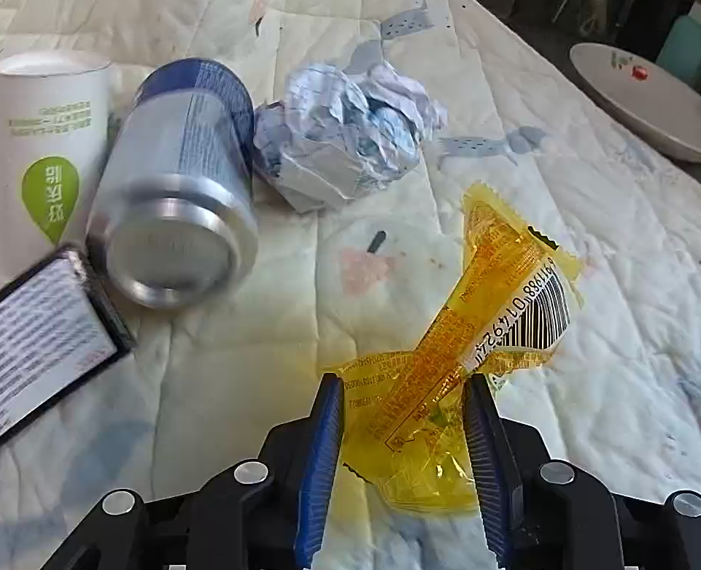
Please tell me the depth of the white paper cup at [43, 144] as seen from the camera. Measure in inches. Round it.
5 inches.
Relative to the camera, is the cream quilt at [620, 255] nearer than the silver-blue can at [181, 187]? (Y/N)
N.
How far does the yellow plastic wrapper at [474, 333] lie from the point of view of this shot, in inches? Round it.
4 inches.
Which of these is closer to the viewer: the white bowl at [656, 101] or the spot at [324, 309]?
The spot at [324, 309].
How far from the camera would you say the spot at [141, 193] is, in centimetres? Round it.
13 centimetres.
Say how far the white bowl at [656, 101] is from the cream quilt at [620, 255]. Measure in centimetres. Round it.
27 centimetres.
